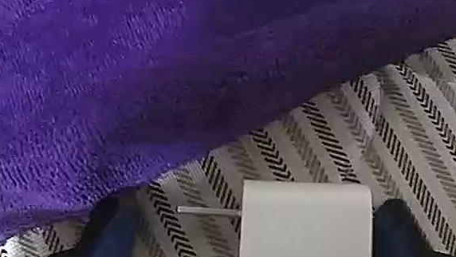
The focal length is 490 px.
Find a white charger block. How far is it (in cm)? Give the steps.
Location: (306, 235)
Endpoints: (240, 240), (371, 244)
Size in the image = sqrt((371 - 240)^2 + (244 - 240)^2) = 131 px
Physical size ≈ 2.8 cm
Depth = focal length * physical size / size in the image = 490 * 2.8 / 131 = 10.5 cm
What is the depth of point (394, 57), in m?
0.13
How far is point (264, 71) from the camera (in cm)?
10.0
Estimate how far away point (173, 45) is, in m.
0.14
